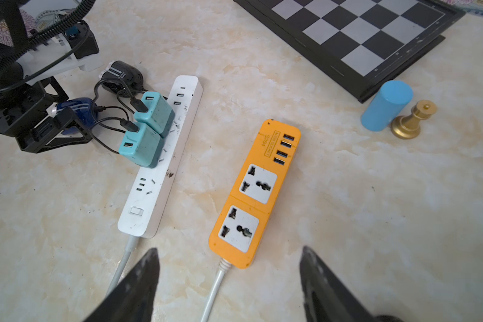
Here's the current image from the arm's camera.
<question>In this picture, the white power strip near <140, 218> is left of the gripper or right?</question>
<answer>I'm going with left.</answer>
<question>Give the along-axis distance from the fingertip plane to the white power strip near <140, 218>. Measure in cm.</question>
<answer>Approximately 12.2 cm.</answer>
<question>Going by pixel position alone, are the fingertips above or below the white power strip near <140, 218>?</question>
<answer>The fingertips appear below the white power strip near <140, 218> in the picture.</answer>
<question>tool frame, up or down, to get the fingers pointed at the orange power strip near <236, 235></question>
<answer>In the gripper's frame, pointing straight at the orange power strip near <236, 235> requires the gripper to move down.</answer>
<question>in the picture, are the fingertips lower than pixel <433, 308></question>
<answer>No.</answer>
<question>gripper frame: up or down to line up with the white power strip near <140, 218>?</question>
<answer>For pointing at the white power strip near <140, 218>, the required vertical shift in the end effector's frame is down.</answer>
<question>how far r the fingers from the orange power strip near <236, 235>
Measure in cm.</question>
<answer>Around 12.6 cm to the orange power strip near <236, 235>.</answer>
